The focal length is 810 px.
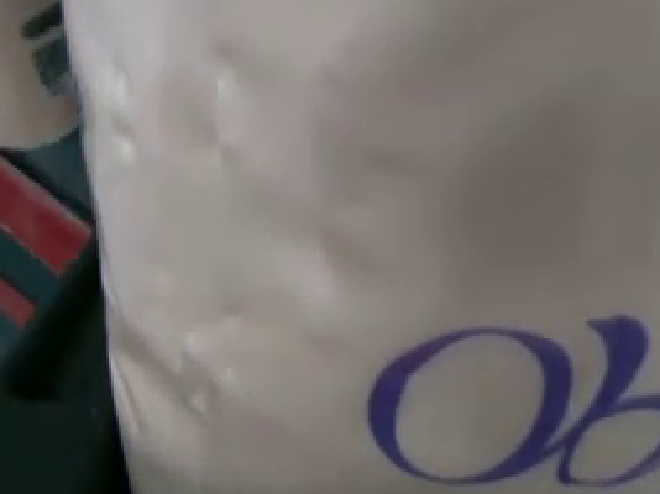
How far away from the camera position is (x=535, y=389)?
2.50 inches

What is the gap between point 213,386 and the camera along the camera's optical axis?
72mm

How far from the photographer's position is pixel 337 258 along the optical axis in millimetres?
62

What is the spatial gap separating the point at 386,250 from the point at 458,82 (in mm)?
15

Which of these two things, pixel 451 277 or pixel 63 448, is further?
pixel 63 448

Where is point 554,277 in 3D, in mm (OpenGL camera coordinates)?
(17, -2, -60)

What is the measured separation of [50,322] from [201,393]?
1.20 inches

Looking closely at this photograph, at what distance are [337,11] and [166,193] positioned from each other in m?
0.022

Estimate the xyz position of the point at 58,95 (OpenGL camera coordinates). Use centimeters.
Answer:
(-12.8, 7.3, -38.8)

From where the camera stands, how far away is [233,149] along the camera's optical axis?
61mm

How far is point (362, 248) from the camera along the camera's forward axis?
0.201ft

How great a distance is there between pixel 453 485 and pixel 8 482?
1.62 inches

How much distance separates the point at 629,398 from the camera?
2.53 inches

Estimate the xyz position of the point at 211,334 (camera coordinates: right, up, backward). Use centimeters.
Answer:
(-1.0, -0.7, -7.0)

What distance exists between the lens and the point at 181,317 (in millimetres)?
71

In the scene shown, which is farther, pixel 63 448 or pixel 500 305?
pixel 63 448

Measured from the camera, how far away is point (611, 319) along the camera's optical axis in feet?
0.198

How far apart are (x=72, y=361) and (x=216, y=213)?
0.036m

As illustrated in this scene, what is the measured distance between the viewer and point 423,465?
0.227 feet

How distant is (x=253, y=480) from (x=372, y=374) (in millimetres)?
17
